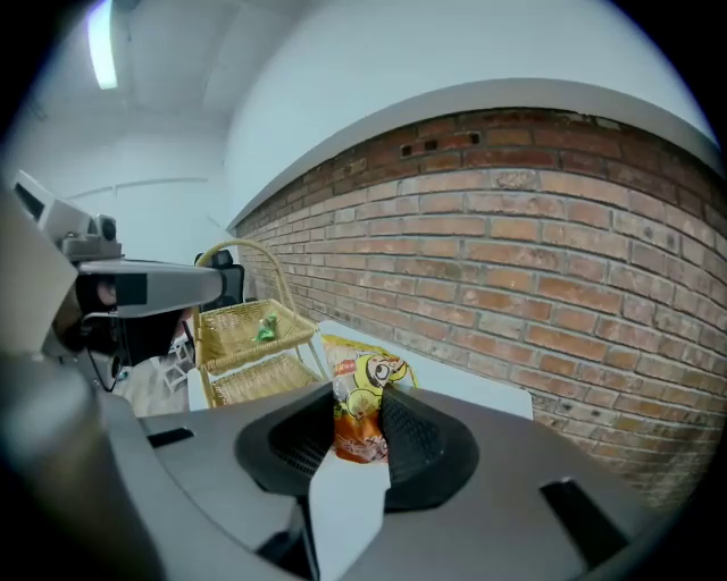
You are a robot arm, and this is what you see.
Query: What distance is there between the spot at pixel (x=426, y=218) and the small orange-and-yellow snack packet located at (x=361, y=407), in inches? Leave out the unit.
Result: 18.9
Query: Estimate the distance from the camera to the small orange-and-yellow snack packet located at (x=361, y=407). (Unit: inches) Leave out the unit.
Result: 3.6
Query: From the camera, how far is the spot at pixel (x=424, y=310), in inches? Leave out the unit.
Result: 19.4
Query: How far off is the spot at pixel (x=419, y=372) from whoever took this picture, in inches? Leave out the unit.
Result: 17.7
